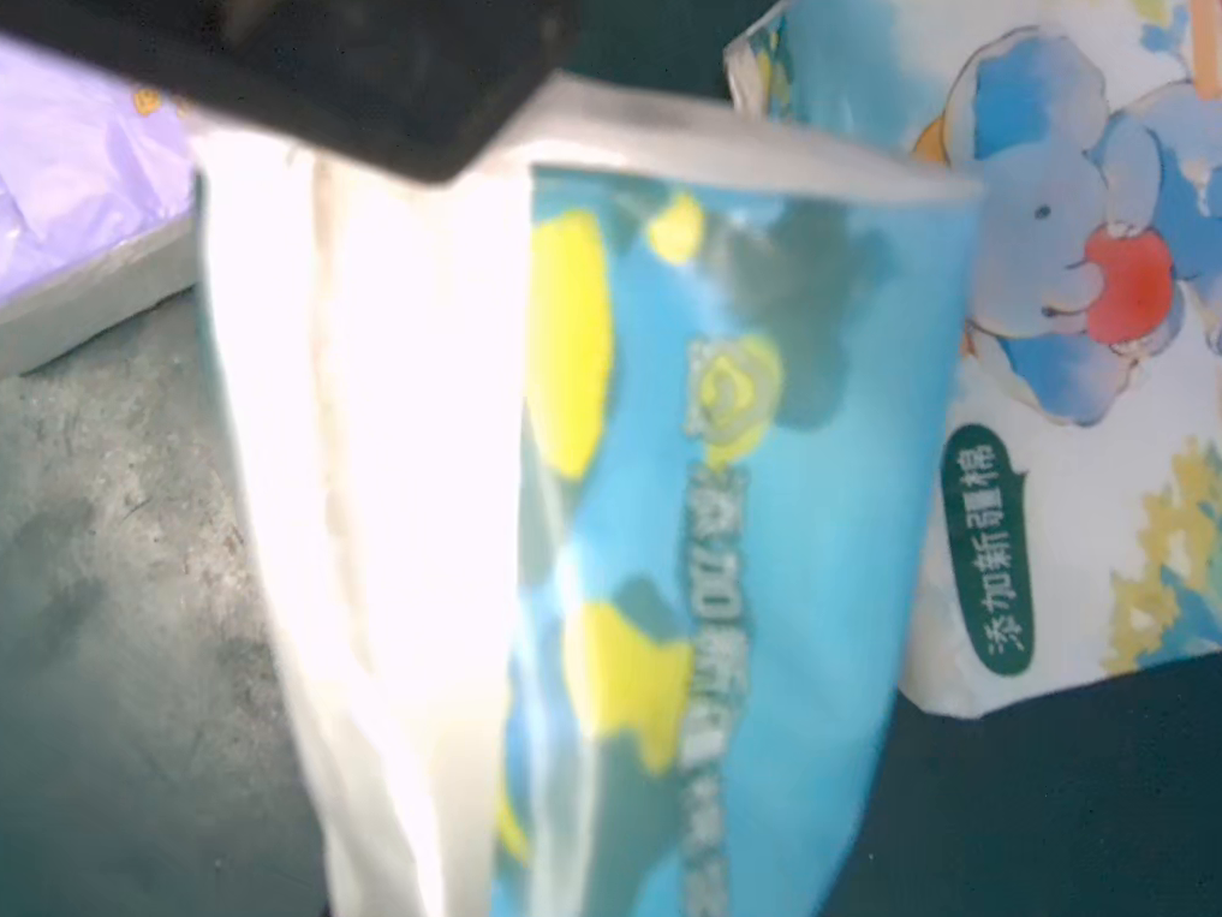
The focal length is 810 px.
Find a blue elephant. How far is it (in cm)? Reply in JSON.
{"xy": [1090, 178], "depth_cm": 15.9}
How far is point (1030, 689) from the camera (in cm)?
16.3
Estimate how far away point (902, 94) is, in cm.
15.9
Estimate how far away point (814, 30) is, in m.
0.16
